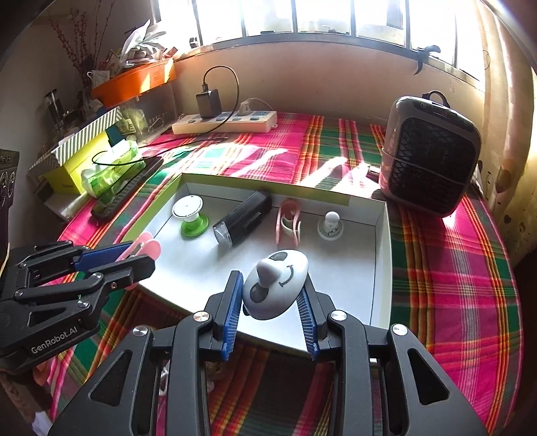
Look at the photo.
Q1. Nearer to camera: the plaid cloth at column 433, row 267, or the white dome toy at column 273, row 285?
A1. white dome toy

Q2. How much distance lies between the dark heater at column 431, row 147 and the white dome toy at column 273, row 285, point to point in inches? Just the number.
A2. 7.9

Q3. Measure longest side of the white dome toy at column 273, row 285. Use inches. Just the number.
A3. 1.7

